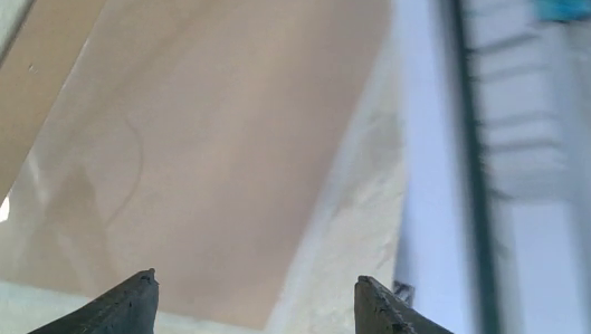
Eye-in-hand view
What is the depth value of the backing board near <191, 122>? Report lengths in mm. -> Approximately 311mm.
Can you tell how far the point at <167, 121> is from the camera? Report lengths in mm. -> Roughly 294mm.
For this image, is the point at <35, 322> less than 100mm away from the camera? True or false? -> False
